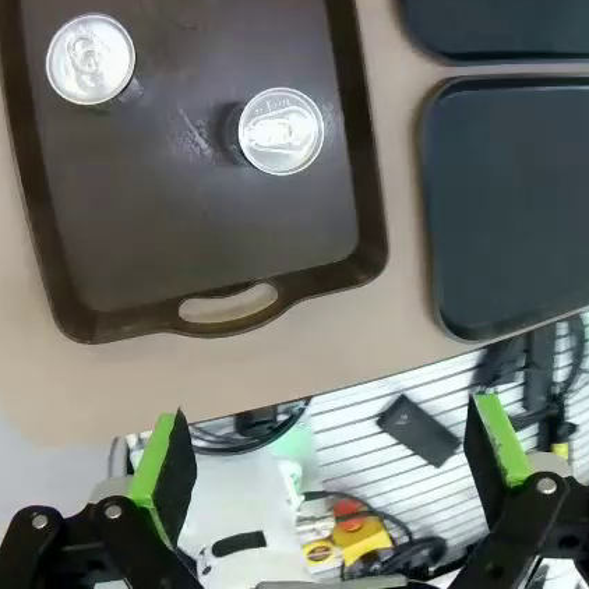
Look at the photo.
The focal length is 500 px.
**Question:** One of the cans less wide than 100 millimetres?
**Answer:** yes

